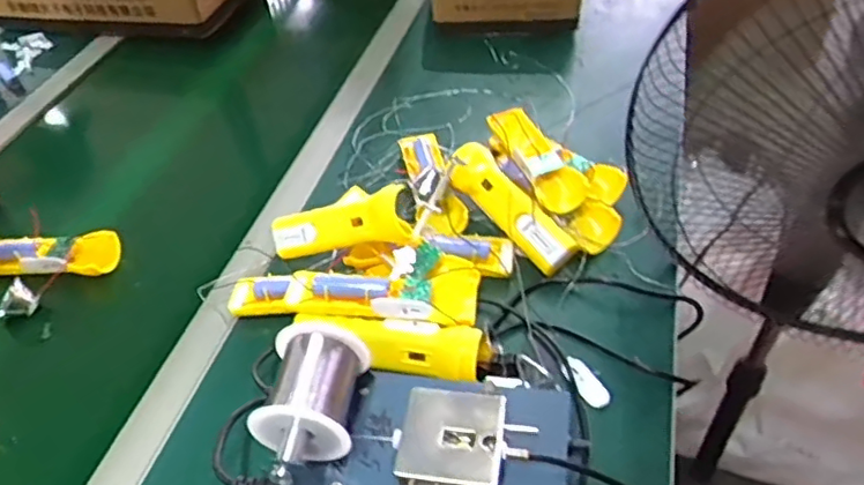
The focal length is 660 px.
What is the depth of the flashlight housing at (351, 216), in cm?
63.8
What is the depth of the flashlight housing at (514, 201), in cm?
67.0
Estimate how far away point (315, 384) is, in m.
0.41
